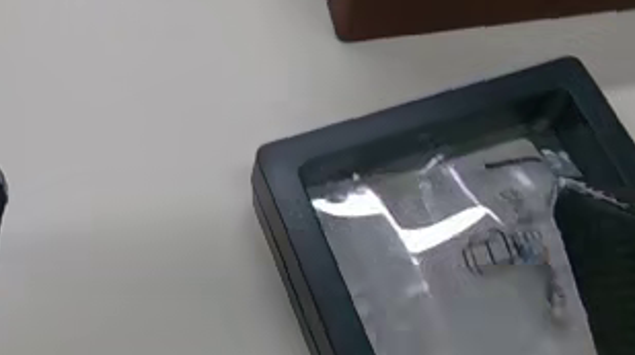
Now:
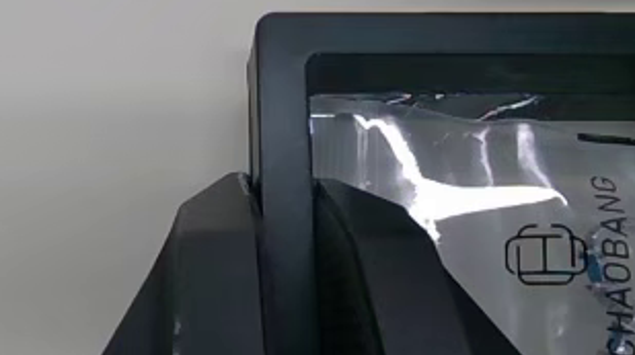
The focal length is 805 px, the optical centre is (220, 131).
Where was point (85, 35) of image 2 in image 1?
[113, 170]
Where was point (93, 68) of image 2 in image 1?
[123, 193]
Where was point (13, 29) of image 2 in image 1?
[61, 172]
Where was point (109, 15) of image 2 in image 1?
[129, 153]
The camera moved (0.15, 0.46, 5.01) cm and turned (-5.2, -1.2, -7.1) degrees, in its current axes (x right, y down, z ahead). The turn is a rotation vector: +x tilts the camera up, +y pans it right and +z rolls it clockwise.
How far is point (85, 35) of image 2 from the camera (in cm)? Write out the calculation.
In image 1: (113, 170)
Lens distortion: small
Without the rotation = (113, 170) rotated by (5.2, 1.2, 7.1) degrees = (131, 85)
Parallax in y = 85 - 35 = 50 px
Pixels from centre = 85 - 131 = -46 px
Depth = (focal length * move down - pixels from centre * move ahead) / parallax = (805 * 0.46 - (-46) * 5.01) / 50 = (370.3 - (-230.46)) / 50 = 600.76 / 50 = 12.0 cm
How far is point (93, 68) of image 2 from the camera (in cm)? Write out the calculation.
In image 1: (123, 193)
Lens distortion: small
Without the rotation = (123, 193) rotated by (5.2, 1.2, 7.1) degrees = (138, 109)
Parallax in x = 138 - 93 = 45 px
Pixels from centre = 138 - 220 = -82 px
Depth = (focal length * move right - pixels from centre * move ahead) / parallax = (805 * 0.15 - (-82) * 5.01) / 45 = (120.75 - (-410.82)) / 45 = 531.57 / 45 = 11.8 cm
